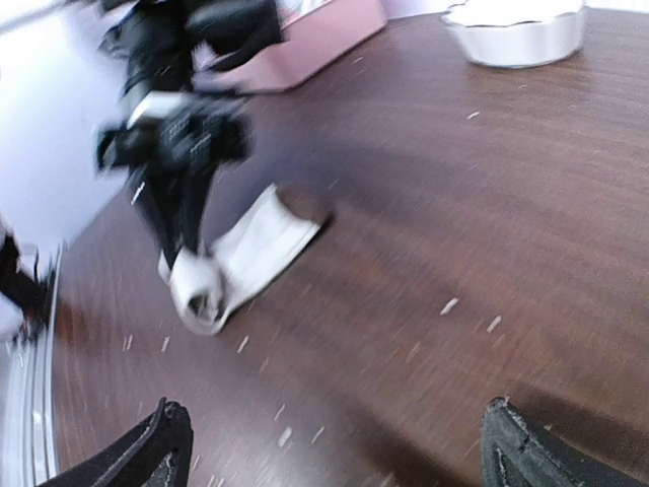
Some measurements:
> camera to the surface at (565, 50) longer than camera to the surface at (628, 250)?
Yes
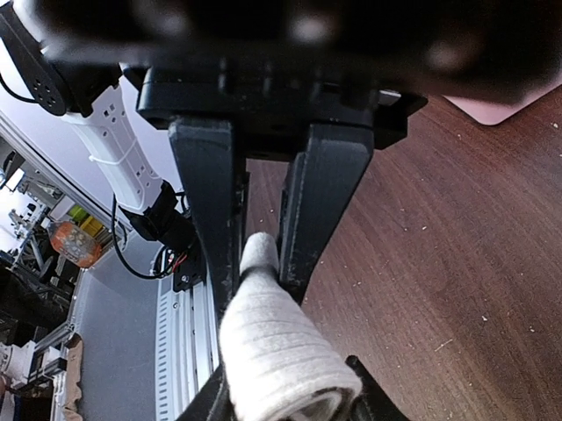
> camera to the surface at (260, 286) longer than camera to the surface at (520, 279)?
No
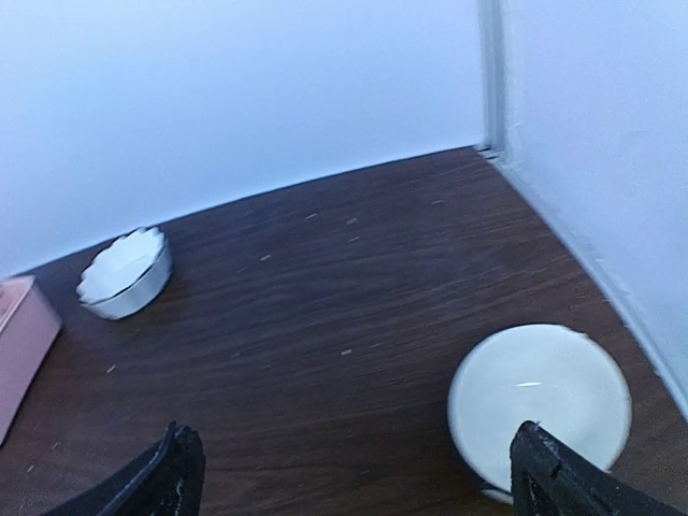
> camera to the surface at (330, 431) longer than camera to the surface at (513, 88)?
No
